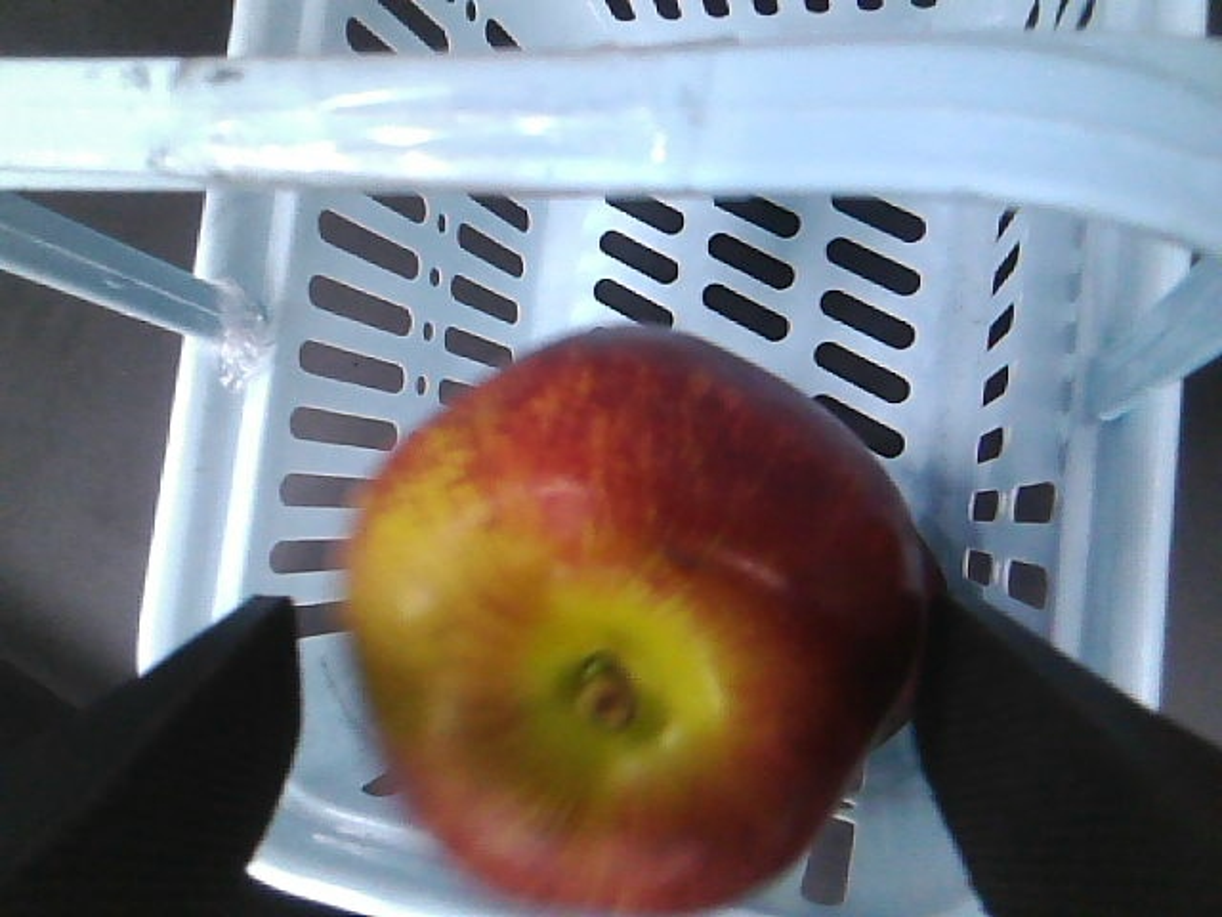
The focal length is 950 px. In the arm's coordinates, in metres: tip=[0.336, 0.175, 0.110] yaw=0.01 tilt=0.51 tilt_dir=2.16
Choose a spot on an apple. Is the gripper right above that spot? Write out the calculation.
Apple: at (640, 619)
Where the gripper would land: (611, 672)
Error right in the image ≈ 0.006 m
Error up in the image ≈ 0.008 m
Image right, in the arm's axes = (cos(yaw), sin(yaw)) = (cos(0.01), sin(0.01)) = (1.000, 0.010)
Image up, in the arm's axes = (-sin(yaw), cos(yaw)) = (-0.010, 1.000)
Move = error right × image right + error up × image up = 0.006 × (1.000, 0.010) + 0.008 × (-0.010, 1.000) = (0.006, 0.008) m
Target = tip + move = (0.336, 0.175) + (0.006, 0.008) = (0.342, 0.183) m
Distance to move = √(0.006² + 0.008²) = 0.010 m
Lined up (within 0.02 m)? 0.010 < 0.02, so yes
